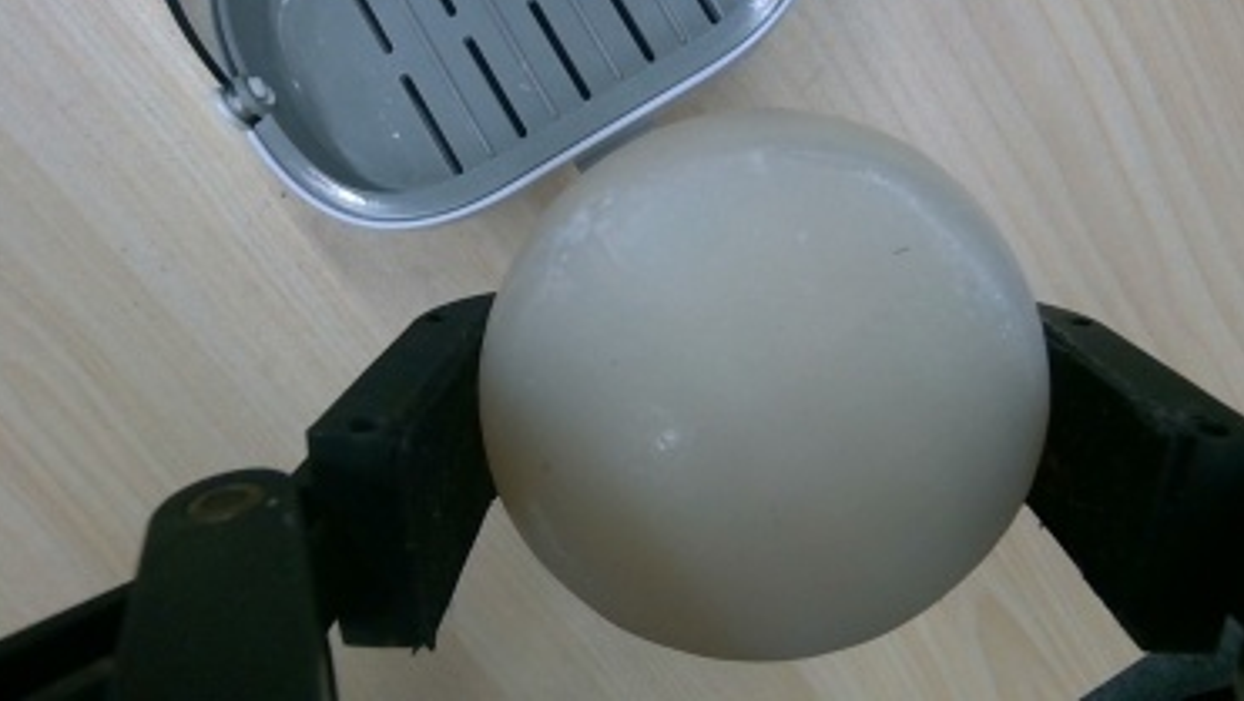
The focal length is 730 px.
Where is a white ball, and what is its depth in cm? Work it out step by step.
Pixel: (762, 363)
Opposite edges: (566, 583), (960, 189)
Apparent size = sqrt((960 - 566)^2 + (583 - 189)^2) = 557 px
Actual size: about 6.3 cm
Distance = focal length * actual size / apparent size = 730 * 6.3 / 557 = 8.3 cm
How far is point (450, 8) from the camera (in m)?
0.168
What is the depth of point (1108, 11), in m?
0.210
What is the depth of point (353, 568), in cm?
6.9
